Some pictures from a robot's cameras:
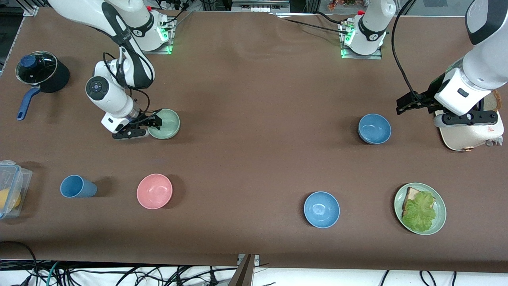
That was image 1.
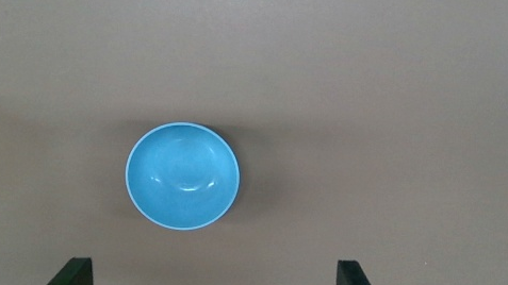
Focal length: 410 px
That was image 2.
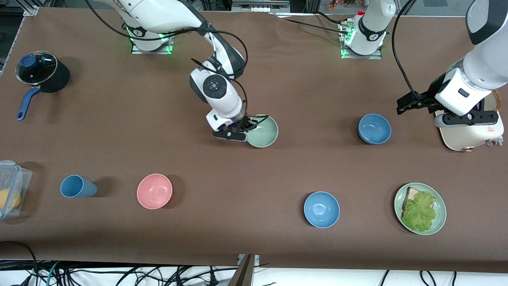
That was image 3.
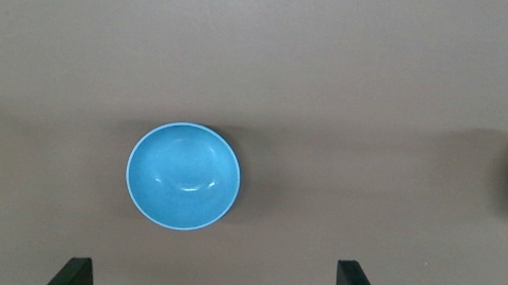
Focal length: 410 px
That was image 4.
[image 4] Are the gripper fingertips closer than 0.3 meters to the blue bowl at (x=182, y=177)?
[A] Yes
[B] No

[B] No

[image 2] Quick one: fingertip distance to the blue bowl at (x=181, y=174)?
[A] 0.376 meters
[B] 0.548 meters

[A] 0.376 meters

